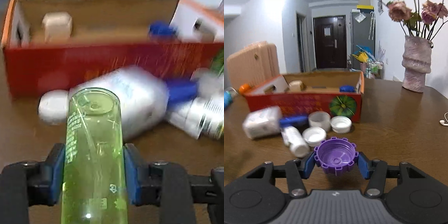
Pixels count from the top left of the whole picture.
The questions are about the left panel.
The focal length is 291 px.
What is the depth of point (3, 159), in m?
0.25
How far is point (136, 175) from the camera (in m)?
0.10
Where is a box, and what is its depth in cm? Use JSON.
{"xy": [120, 61], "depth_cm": 33.2}
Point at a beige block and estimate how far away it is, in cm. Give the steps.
Pixel: (57, 26)
Opposite edges: (43, 28), (72, 25)
Span in the image = √((72 - 43)² + (28 - 25)²) = 29 px
Physical span ≈ 5.0 cm
Depth = focal length × physical span / span in the image = 291 × 5.0 / 29 = 50.2 cm
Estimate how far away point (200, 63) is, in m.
0.36
